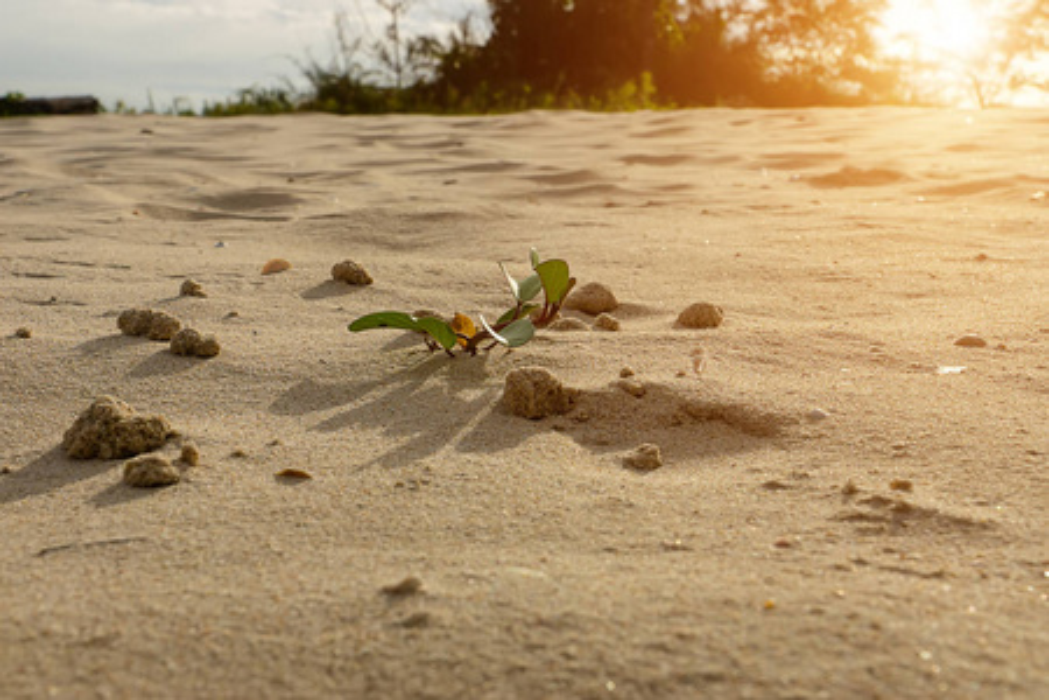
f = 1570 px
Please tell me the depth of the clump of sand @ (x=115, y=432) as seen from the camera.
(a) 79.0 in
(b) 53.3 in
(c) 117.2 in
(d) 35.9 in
(d)
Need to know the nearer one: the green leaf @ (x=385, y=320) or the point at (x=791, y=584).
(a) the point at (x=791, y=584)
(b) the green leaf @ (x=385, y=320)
(a)
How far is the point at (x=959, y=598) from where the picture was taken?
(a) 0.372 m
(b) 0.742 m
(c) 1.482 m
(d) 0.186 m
(b)
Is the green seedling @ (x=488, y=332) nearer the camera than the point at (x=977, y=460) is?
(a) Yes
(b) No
(b)
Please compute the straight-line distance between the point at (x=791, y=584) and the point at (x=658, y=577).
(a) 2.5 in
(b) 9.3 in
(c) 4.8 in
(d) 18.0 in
(a)
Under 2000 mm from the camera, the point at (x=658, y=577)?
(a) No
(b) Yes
(b)
